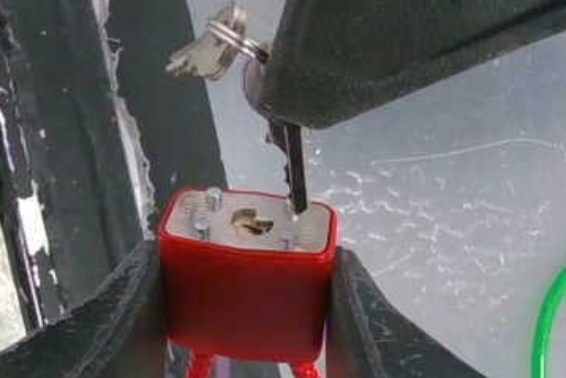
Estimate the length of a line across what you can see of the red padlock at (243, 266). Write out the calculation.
Actual size ~ 3.3 cm
Opposite edges: (231, 356), (253, 193)
Size in the image = sqrt((253 - 231)**2 + (356 - 193)**2) = 164 px
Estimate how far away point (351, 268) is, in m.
0.126
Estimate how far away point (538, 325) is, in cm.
52.2
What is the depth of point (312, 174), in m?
0.435
